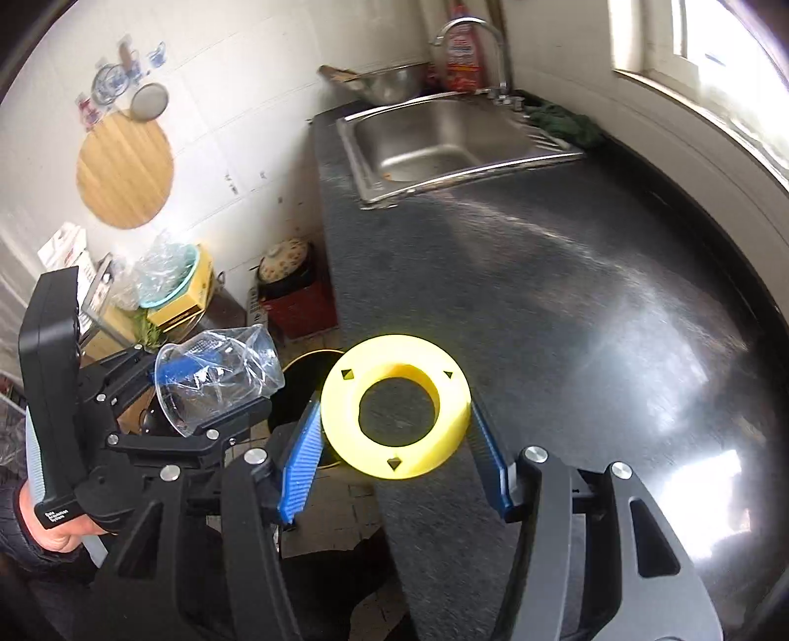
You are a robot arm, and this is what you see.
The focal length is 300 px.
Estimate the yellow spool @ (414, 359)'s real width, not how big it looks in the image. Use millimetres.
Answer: 54 millimetres, roughly.
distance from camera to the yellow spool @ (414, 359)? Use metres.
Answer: 0.12 metres or so.
